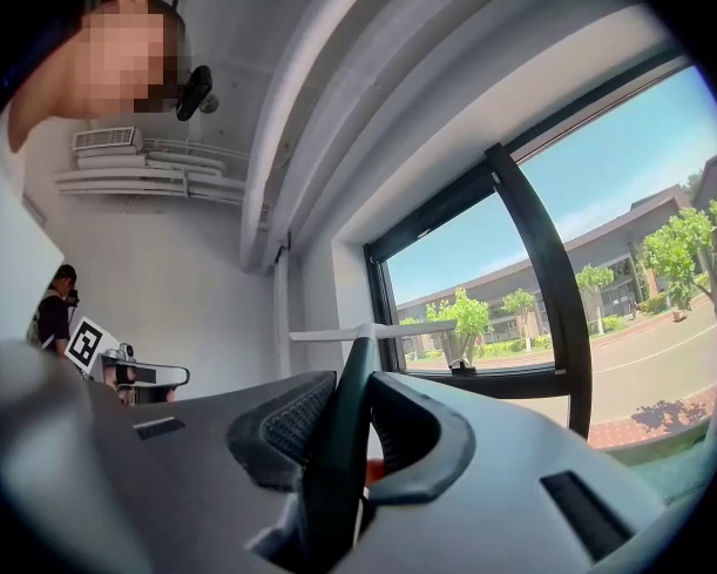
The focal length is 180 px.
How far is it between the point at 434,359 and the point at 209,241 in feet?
7.563

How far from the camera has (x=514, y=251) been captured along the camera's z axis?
0.593 meters

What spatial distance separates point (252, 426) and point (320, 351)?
48.90 inches

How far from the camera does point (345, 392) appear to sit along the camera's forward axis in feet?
0.312

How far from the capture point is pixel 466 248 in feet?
2.563

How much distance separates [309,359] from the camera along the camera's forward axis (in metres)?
1.435

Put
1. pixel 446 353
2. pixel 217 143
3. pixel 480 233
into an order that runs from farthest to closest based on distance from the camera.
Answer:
pixel 217 143 > pixel 446 353 > pixel 480 233

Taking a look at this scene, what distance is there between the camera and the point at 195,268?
1395mm

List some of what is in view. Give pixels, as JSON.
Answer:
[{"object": "blade", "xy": [370, 332]}]

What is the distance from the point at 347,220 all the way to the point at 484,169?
2.322ft

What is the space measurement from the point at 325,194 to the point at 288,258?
2.512 ft

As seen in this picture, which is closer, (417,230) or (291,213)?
(417,230)

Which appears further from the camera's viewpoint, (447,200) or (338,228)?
(338,228)

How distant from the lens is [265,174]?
2.474ft

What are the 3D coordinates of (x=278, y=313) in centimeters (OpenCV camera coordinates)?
(-66.5, 22.7, 139.2)

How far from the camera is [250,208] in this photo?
93.3 cm

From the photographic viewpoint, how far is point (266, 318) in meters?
1.704

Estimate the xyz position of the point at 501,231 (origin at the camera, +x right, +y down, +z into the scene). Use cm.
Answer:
(62.3, -23.7, 63.3)
